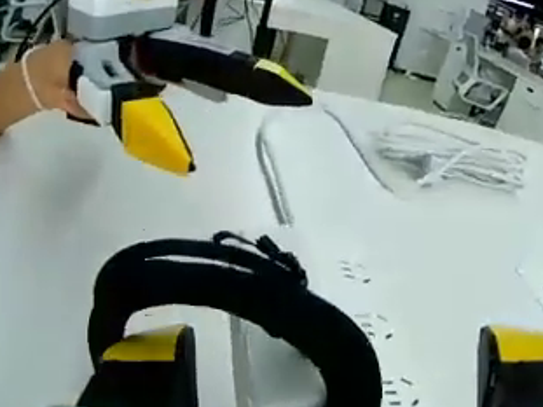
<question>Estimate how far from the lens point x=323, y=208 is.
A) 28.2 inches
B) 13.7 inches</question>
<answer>B</answer>
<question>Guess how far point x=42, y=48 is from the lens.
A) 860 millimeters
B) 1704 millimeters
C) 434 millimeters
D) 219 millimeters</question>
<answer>D</answer>
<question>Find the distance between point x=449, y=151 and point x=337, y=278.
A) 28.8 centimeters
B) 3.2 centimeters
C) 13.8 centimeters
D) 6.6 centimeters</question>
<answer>A</answer>
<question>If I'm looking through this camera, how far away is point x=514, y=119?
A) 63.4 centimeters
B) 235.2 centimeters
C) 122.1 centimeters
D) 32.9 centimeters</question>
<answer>B</answer>
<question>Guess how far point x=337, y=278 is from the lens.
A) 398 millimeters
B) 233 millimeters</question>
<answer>B</answer>
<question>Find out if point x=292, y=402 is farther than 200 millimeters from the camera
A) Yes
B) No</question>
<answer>B</answer>
